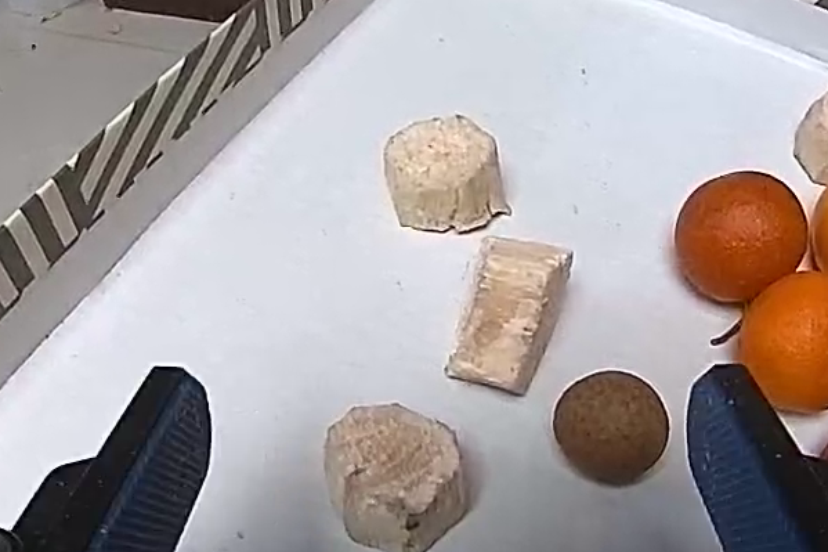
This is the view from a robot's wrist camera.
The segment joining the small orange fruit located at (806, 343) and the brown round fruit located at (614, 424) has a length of 43mm.
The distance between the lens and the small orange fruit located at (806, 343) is 160mm.
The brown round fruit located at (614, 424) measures 21mm across.
